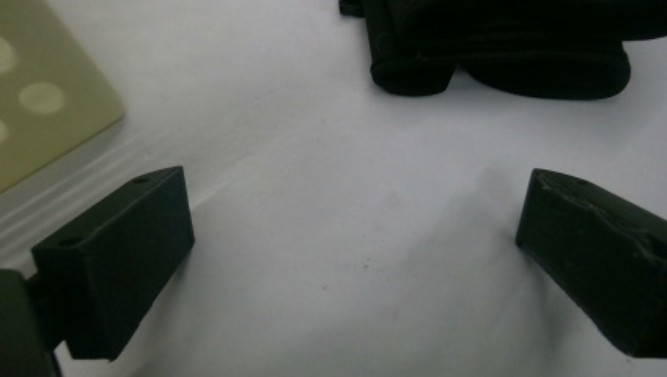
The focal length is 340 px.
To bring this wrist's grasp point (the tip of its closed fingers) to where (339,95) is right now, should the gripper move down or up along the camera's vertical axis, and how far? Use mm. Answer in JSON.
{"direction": "up", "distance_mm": 35}

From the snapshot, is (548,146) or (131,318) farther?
(548,146)

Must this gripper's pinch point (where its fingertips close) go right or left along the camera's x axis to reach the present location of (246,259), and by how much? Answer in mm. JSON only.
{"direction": "left", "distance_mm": 34}

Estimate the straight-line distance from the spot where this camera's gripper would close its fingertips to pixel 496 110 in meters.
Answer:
0.055

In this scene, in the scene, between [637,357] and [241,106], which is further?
[241,106]

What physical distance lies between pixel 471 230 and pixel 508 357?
0.034 m

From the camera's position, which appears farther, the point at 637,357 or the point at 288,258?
the point at 288,258

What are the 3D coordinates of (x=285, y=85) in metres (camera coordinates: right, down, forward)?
(-0.017, -0.036, 0.120)

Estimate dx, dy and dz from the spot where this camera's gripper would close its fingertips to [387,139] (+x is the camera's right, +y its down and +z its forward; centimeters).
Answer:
(0.8, -1.8, 0.0)

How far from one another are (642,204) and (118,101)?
0.553ft

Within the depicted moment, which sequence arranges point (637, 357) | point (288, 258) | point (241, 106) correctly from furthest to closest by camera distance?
point (241, 106), point (288, 258), point (637, 357)

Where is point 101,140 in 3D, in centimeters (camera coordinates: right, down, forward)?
(-7.5, -1.6, 10.9)

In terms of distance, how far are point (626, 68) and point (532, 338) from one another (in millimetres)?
95

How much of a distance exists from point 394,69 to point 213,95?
6.2cm

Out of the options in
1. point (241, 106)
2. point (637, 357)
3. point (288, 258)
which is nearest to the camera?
point (637, 357)

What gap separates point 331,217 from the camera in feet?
0.330

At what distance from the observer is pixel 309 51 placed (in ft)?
0.415

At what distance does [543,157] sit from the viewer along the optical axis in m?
0.111

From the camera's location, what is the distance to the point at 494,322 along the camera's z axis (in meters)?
0.090

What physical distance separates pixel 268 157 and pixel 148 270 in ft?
0.162

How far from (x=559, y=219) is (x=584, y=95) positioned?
0.244ft

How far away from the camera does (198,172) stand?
0.106 meters

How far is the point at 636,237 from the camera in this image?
0.056 m

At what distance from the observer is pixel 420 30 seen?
108 millimetres

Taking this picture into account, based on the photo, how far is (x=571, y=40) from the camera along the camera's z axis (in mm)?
107

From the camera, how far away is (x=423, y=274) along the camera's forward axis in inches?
3.73

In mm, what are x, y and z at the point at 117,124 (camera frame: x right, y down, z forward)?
(-71, -21, 111)
